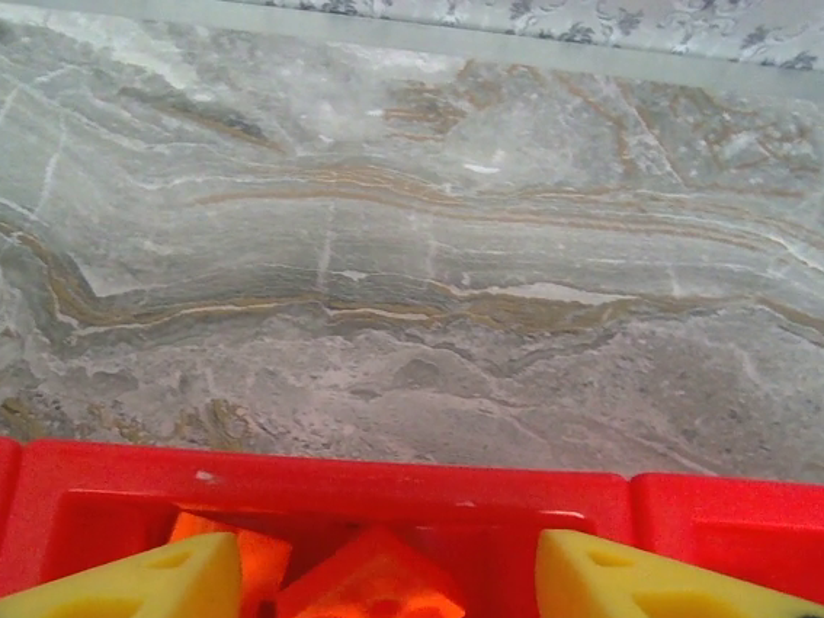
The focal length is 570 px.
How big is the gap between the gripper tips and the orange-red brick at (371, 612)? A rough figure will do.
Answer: 2 cm.
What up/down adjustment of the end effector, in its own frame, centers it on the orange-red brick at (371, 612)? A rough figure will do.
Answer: 2 cm down.
